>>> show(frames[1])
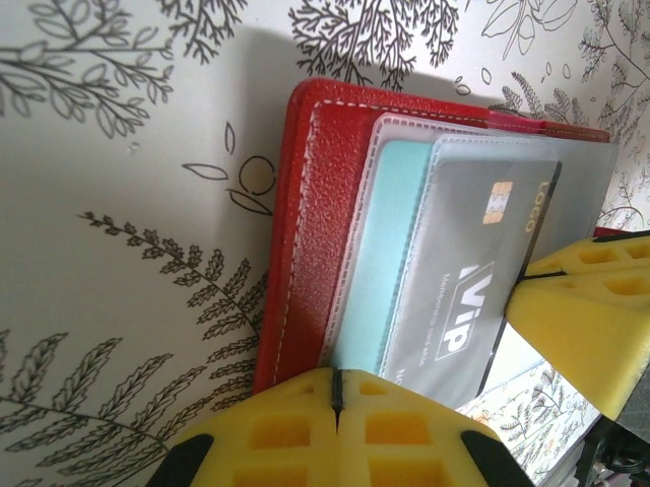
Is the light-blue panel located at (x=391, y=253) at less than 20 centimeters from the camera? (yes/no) Yes
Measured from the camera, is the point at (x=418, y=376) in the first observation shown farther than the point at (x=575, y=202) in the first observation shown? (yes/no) No
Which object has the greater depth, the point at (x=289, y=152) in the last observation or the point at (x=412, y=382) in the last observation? The point at (x=412, y=382) in the last observation
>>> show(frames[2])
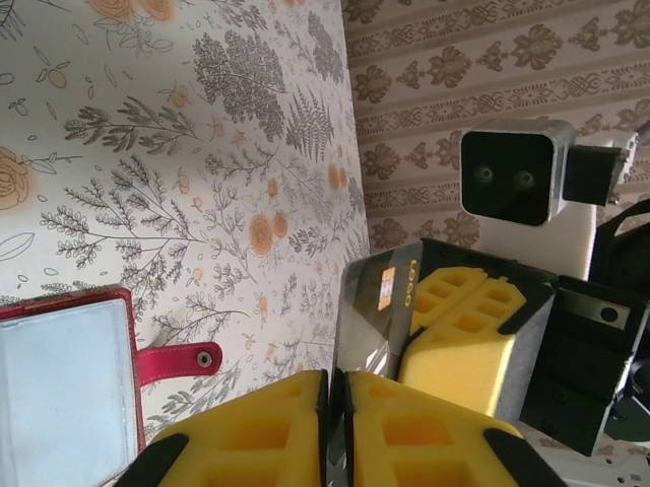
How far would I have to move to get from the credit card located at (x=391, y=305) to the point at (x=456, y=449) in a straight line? Approx. 5.2 centimeters
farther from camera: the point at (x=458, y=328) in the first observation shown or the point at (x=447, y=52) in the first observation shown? The point at (x=458, y=328) in the first observation shown
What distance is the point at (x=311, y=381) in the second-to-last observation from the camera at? Approx. 8.3 centimeters
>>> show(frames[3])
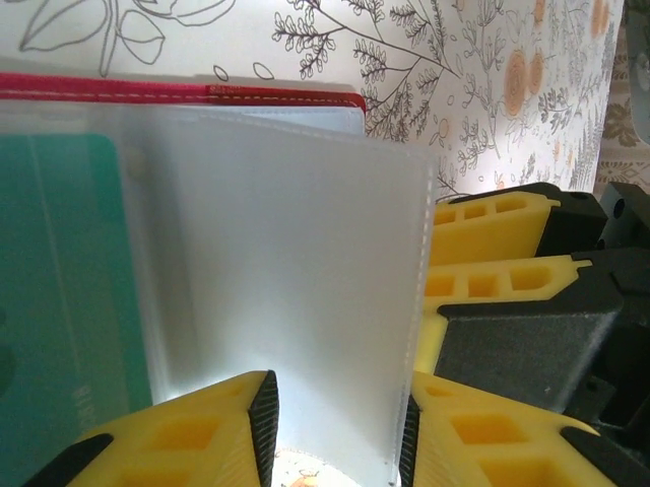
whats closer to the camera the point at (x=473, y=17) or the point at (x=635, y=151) The point at (x=473, y=17)
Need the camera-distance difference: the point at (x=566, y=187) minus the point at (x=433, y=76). Approx. 23.4 centimeters
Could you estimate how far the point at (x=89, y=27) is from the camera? Approx. 7.3 centimeters
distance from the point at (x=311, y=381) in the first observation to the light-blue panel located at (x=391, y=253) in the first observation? Approx. 3.2 centimeters
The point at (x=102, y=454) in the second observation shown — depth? Approx. 20.6 centimeters
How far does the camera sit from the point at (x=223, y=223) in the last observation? Approx. 8.5 centimeters
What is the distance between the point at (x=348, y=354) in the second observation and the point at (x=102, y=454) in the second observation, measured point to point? Approx. 19.0 centimeters
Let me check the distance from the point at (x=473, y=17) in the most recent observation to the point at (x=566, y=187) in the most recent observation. Approx. 28.2 centimeters
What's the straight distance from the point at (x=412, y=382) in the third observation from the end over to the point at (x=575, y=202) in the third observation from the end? Approx. 9.1 centimeters
